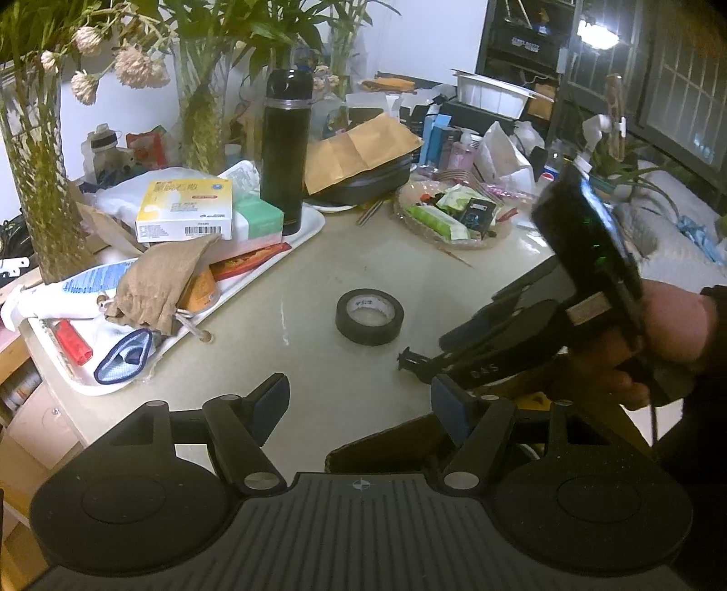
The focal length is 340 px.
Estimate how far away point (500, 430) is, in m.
0.079
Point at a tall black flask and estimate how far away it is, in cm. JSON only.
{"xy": [289, 95], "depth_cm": 36.2}
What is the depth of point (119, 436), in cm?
6.8
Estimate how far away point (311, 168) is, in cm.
51.0
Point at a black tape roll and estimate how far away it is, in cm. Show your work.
Position in the image: (372, 335)
Edge pixels: (336, 311), (402, 323)
Apparent size = √((402 - 336)² + (323 - 311)²) = 67 px
True size ≈ 7.1 cm
Depth = focal length · true size / apparent size = 340 · 7.1 / 67 = 36.0 cm
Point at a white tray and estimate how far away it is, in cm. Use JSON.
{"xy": [79, 378], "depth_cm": 23.2}
